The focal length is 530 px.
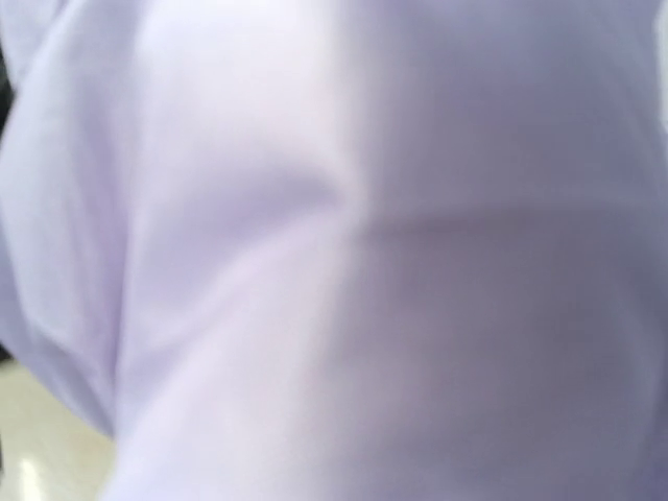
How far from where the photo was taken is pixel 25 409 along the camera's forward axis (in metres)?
0.46
